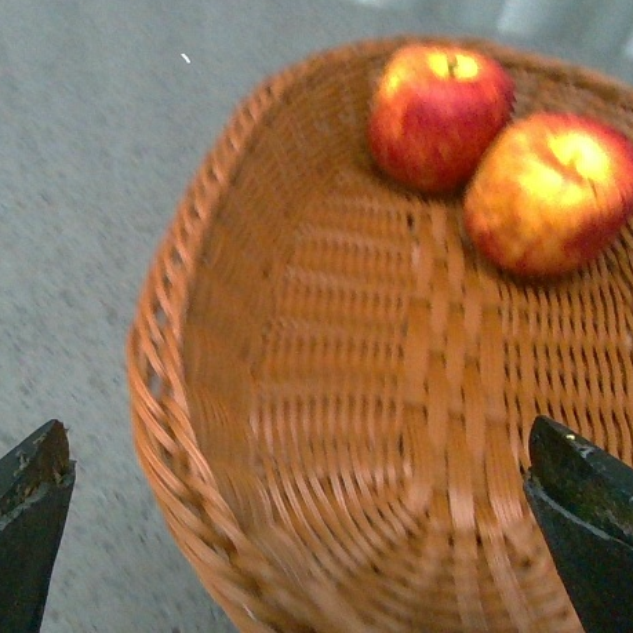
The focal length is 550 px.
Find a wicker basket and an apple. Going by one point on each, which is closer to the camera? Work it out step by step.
Wicker basket: pixel (342, 378), depth ≈ 22.7 cm
Apple: pixel (443, 98), depth ≈ 25.7 cm
Compare the depths: 22.7 < 25.7
Closer: wicker basket
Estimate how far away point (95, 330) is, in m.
0.254
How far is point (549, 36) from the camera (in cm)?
50.6
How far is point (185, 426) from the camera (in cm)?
15.4
